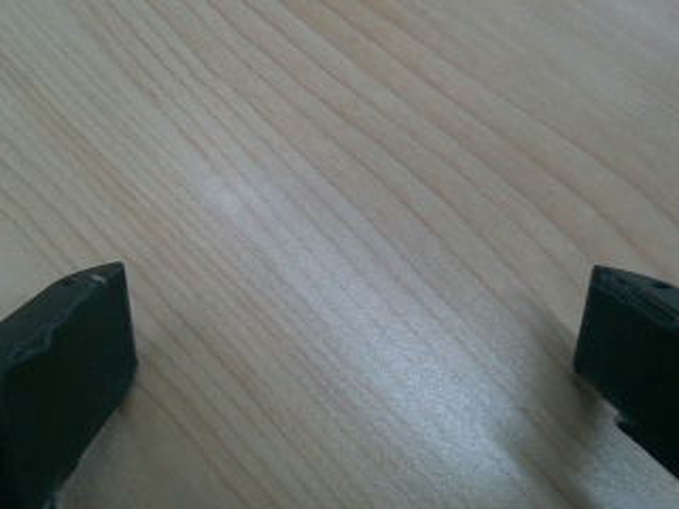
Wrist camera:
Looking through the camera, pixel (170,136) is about 4.8 in away.
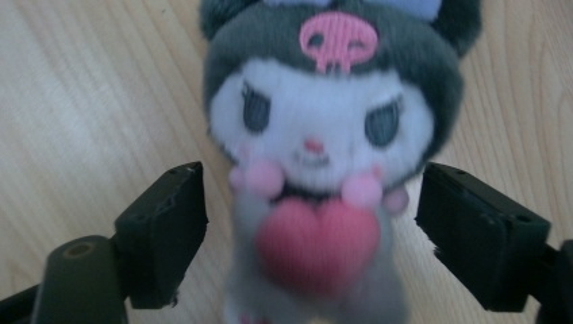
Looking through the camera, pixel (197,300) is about 4.9 in away.
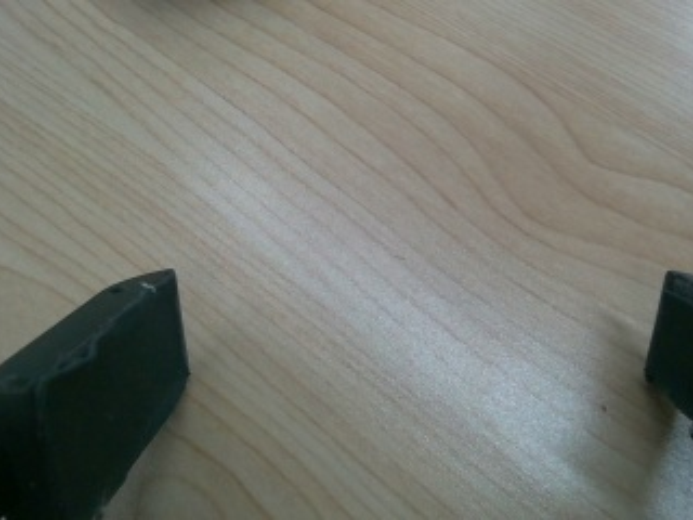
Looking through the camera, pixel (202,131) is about 5.1 in away.
